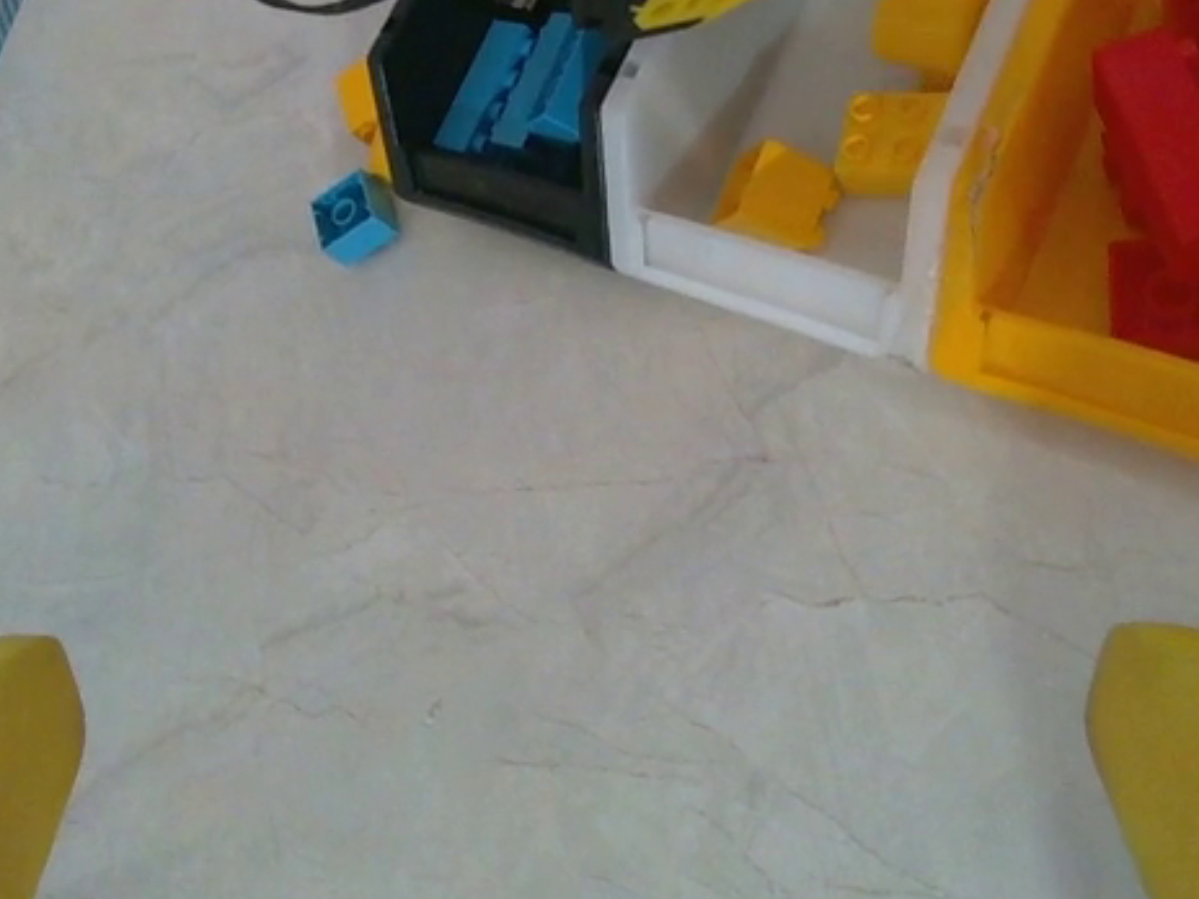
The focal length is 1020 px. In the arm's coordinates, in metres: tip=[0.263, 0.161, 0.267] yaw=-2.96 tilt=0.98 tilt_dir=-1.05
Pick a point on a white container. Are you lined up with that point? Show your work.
White container: pixel (773, 71)
Going straight down, the gripper lands at: (961, 747)
Gap right in the image ≈ -0.029 m
Gap up in the image ≈ 0.251 m
Image right, in the arm's axes = (cos(yaw), sin(yaw)) = (cos(-2.96), sin(-2.96)) = (-0.984, -0.181)
Image up, in the arm's axes = (-sin(yaw), cos(yaw)) = (0.181, -0.984)
Move = gap right · image right + gap up · image up = -0.029 · (-0.984, -0.181) + 0.251 · (0.181, -0.984) = (0.074, -0.242) m
Target = tip + move = (0.263, 0.161) + (0.074, -0.242) = (0.337, -0.081) m
Distance to move = √(0.074² + (-0.242)²) = 0.253 m
Lined up (within 0.02 m)? 0.253 ≥ 0.02, so no
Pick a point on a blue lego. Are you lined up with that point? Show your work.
Blue lego: pixel (355, 213)
Going straight down, the gripper lands at: (961, 747)
Gap right in the image ≈ -0.226 m
Gap up in the image ≈ 0.232 m
Image right, in the arm's axes = (cos(yaw), sin(yaw)) = (cos(-2.96), sin(-2.96)) = (-0.984, -0.181)
Image up, in the arm's axes = (-sin(yaw), cos(yaw)) = (0.181, -0.984)
Move = gap right · image right + gap up · image up = -0.226 · (-0.984, -0.181) + 0.232 · (0.181, -0.984) = (0.264, -0.187) m
Target = tip + move = (0.263, 0.161) + (0.264, -0.187) = (0.527, -0.026) m
Distance to move = √(0.264² + (-0.187)²) = 0.324 m
Lined up (within 0.02 m)? 0.324 ≥ 0.02, so no
